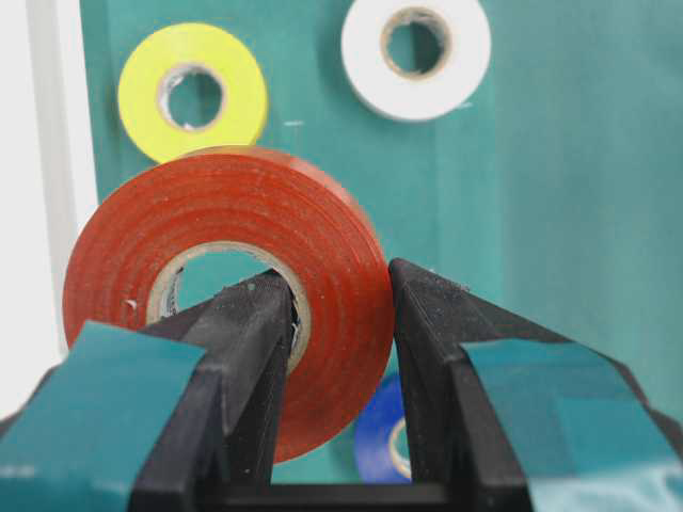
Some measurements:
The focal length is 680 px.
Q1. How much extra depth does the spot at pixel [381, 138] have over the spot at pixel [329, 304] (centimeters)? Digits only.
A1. 23.1

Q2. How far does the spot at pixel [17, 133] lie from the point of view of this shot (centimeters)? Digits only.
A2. 37.8

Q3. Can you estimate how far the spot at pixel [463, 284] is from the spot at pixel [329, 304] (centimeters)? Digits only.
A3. 24.9

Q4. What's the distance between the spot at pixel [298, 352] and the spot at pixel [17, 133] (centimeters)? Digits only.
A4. 29.5

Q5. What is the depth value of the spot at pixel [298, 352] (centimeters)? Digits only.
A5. 15.2

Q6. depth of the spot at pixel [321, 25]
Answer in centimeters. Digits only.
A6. 37.6

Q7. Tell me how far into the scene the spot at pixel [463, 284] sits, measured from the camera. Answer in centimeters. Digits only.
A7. 38.5

